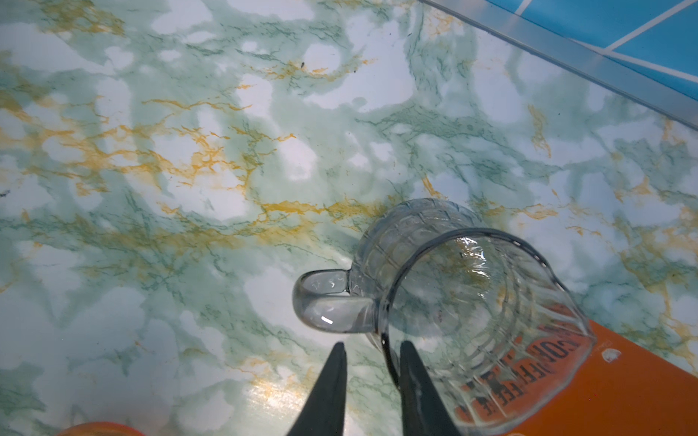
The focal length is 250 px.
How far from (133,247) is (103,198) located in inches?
1.58

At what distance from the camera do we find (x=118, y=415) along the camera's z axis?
204 mm

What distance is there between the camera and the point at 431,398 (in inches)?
2.54

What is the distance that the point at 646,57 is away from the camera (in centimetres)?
18.4

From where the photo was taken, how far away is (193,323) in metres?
0.200

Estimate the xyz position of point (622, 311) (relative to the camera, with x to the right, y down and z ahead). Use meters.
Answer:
(0.218, 0.071, 0.179)

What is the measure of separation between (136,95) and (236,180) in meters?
0.096

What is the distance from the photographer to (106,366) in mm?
204

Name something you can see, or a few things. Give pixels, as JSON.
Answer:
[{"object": "clear glass jug", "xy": [477, 298]}]

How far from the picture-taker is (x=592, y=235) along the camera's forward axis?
0.591 feet

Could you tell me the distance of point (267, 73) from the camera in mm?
197

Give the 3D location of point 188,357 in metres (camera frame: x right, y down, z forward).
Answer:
(-0.118, 0.097, 0.201)

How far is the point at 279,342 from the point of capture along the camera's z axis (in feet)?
0.643

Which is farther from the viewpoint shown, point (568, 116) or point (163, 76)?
point (163, 76)

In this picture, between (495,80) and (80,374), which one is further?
(80,374)

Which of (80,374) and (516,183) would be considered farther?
(80,374)

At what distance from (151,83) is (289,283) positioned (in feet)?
0.579

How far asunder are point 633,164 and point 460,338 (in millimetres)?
192
